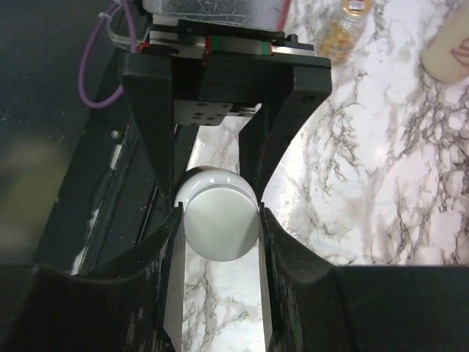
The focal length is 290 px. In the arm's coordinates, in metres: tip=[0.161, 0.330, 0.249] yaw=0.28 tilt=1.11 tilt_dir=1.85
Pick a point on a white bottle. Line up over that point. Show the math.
White bottle: pixel (445, 55)
Where the gripper would land: (224, 215)
Offset right in the picture ≈ 0.295 m
Offset up in the picture ≈ 0.236 m
Picture right, in the arm's axes = (cos(yaw), sin(yaw)) = (cos(0.28), sin(0.28)) = (0.961, 0.276)
Picture up, in the arm's axes = (-sin(yaw), cos(yaw)) = (-0.276, 0.961)
Move = offset right * picture right + offset up * picture up = 0.295 * (0.961, 0.276) + 0.236 * (-0.276, 0.961) = (0.218, 0.308) m
New position = tip + move = (0.161, 0.330) + (0.218, 0.308) = (0.379, 0.638) m
Length of the move = sqrt(0.218^2 + 0.308^2) = 0.377 m
Lined up already (within 0.02 m)? 0.377 >= 0.02, so no
